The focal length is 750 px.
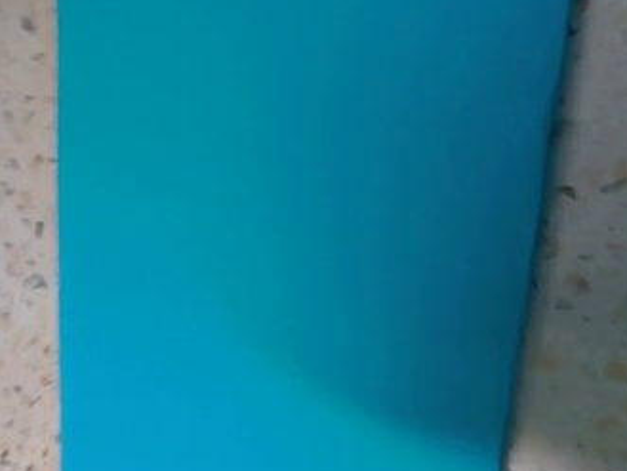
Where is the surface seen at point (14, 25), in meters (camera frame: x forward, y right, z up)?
(0.152, -0.062, 0.044)

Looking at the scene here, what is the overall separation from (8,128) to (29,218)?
0.020 meters

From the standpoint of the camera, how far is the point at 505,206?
108 millimetres

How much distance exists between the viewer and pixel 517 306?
4.30 inches

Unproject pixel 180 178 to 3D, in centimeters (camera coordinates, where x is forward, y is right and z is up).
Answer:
(13.6, -2.5, 1.0)

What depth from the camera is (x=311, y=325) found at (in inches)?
4.97

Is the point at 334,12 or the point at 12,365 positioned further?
the point at 12,365

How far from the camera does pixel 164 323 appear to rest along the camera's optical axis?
14.2cm

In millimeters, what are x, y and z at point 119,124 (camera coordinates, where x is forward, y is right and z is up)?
(141, -37, 21)

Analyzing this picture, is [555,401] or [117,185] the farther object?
[117,185]

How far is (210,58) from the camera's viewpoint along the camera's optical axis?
12.9cm

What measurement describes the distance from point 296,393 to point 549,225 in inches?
1.99

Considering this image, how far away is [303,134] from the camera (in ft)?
0.401

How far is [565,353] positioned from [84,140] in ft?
0.314

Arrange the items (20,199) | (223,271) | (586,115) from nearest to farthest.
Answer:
(586,115) → (223,271) → (20,199)

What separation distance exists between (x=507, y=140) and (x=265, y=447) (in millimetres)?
67

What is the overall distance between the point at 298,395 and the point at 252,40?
0.198 feet

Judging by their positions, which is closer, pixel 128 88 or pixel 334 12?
pixel 334 12

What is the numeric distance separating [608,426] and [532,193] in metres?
0.033

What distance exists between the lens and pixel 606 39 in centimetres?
10.0

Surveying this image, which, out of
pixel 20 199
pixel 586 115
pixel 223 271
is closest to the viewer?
pixel 586 115

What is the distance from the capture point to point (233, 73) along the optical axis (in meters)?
0.127

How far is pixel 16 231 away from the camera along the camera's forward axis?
0.160 meters
